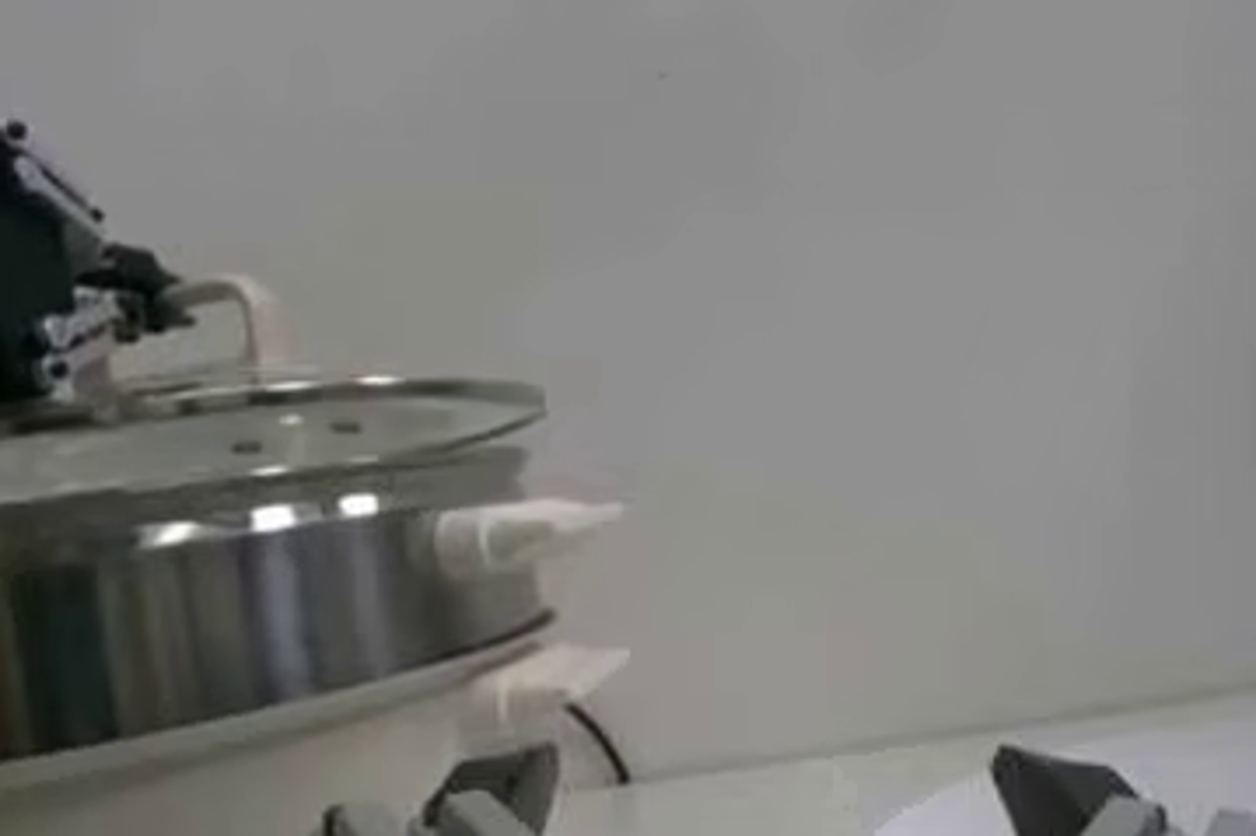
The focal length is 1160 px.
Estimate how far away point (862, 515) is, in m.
0.752
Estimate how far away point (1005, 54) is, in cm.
72.8
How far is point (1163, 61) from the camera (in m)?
0.725
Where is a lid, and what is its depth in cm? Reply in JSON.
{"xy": [267, 424], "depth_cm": 35.6}
